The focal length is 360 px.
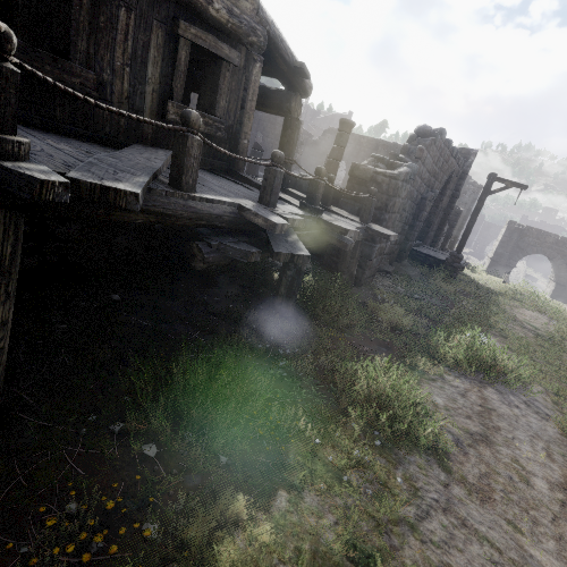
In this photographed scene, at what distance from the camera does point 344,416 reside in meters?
4.51

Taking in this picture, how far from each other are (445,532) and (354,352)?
3.25 m

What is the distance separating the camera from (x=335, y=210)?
27.6ft

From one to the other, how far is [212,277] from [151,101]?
326cm

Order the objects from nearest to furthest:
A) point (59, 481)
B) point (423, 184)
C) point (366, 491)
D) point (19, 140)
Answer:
point (19, 140)
point (59, 481)
point (366, 491)
point (423, 184)

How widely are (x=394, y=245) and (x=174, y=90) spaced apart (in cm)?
993

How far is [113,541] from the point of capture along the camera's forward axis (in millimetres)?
2562

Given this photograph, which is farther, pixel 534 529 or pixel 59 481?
pixel 534 529

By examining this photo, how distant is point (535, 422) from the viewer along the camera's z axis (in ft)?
17.8

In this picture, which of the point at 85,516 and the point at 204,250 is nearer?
the point at 85,516

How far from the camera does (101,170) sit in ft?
9.61

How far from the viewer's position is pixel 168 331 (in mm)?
5131

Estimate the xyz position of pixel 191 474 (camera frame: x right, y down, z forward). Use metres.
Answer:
(-0.78, 1.62, 3.19)

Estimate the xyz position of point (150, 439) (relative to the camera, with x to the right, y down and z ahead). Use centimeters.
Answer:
(-120, 141, 340)

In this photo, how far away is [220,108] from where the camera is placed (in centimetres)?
642

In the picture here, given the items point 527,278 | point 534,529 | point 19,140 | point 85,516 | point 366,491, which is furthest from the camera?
point 527,278

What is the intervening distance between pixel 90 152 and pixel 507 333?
9911 mm

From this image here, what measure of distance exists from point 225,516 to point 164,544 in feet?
1.48

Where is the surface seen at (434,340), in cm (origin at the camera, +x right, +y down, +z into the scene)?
(309, 116, 730)

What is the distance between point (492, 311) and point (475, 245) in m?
56.5

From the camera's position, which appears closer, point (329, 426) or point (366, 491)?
point (366, 491)

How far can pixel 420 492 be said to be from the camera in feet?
11.3

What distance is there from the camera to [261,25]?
645 centimetres
